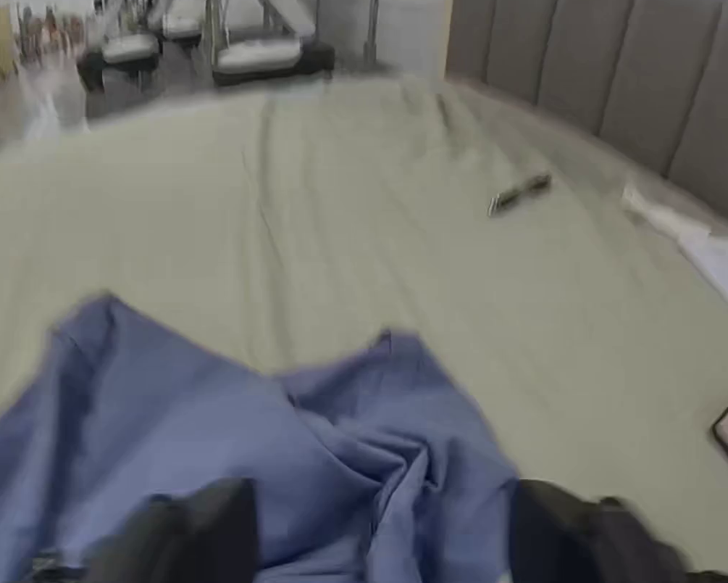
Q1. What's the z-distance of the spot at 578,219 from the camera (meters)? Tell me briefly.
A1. The spot at 578,219 lies at roughly 0.40m from the camera.

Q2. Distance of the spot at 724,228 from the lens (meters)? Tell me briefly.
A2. The spot at 724,228 has a depth from the camera of 0.43m.

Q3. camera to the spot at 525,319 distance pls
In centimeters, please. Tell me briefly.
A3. Relative to the camera, the spot at 525,319 sits at a depth of 28cm.

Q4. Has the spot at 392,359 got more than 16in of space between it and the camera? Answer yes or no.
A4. No.

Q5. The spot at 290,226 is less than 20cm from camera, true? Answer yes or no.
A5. No.

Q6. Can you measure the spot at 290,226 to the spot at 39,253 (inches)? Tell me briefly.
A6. The vector from the spot at 290,226 to the spot at 39,253 has a length of 10in.

